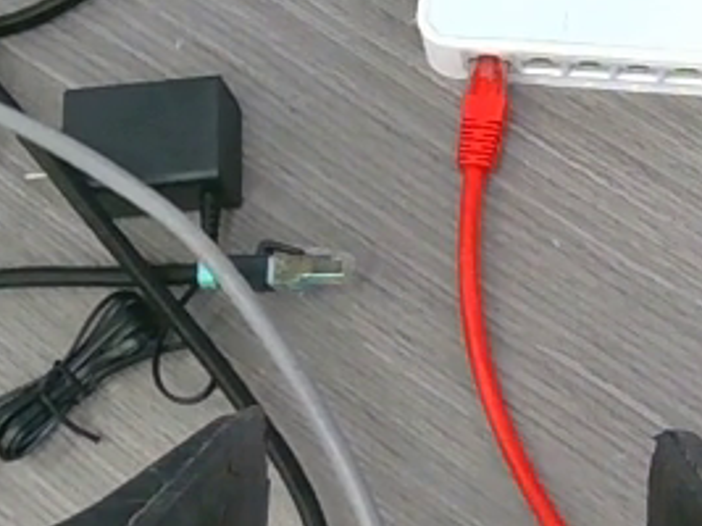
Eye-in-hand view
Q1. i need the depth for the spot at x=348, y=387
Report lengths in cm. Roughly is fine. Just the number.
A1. 34

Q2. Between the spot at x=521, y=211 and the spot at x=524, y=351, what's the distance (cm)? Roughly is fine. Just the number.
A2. 4

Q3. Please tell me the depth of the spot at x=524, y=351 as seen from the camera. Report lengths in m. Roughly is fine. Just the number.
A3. 0.33

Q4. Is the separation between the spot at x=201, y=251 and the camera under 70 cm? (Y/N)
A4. Y

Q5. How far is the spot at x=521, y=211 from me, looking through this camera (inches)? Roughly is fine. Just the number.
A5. 14

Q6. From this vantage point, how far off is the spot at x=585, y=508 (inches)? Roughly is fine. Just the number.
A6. 12

